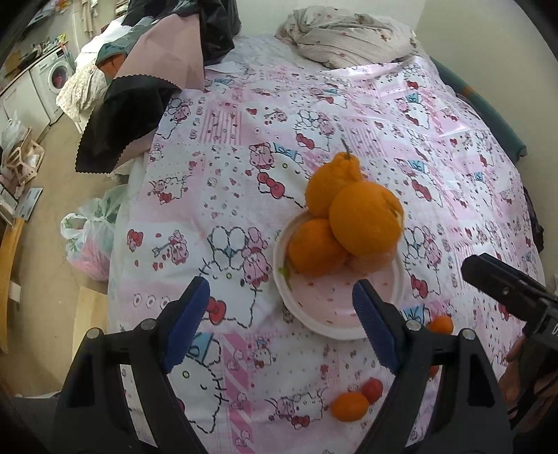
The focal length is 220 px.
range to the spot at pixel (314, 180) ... 27 centimetres
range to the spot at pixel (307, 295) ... 27 centimetres
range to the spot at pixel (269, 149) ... 38 centimetres
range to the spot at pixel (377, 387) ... 20 centimetres
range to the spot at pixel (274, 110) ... 45 centimetres
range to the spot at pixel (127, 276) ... 23 centimetres
